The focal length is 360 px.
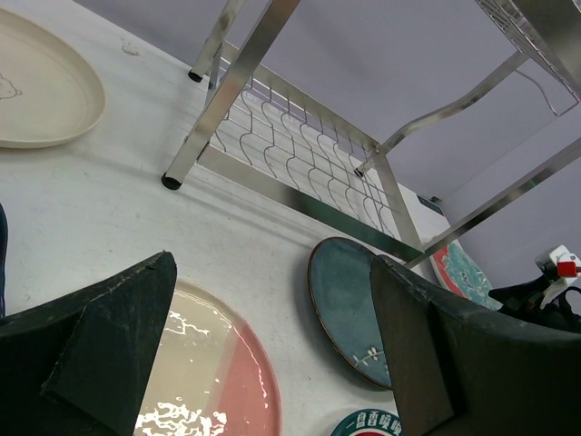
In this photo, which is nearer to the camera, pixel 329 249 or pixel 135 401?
pixel 135 401

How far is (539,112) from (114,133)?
912 mm

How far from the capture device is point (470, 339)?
0.07m

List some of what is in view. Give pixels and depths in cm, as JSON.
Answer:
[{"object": "pink-and-cream plate", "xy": [218, 381], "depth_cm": 30.1}, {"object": "rack leg", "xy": [171, 180], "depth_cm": 41.2}]

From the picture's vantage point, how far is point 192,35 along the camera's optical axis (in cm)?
60.8

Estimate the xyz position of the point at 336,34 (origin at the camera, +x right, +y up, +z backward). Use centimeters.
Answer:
(9.6, 34.0, -64.6)

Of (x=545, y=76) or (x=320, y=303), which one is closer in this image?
(x=320, y=303)

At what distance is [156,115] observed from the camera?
475 mm

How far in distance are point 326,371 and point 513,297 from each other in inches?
12.27

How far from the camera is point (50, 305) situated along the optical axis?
0.09 meters

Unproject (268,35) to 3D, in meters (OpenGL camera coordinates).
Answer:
(-0.013, 0.159, -0.303)

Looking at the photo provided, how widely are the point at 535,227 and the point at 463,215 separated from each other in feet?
0.59

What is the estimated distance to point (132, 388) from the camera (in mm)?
110

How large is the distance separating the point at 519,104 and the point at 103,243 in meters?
0.90

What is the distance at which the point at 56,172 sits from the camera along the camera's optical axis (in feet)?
1.10

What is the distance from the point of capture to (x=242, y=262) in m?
0.41

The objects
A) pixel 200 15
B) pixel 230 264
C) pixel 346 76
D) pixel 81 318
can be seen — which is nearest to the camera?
pixel 81 318

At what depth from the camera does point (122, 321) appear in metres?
0.10
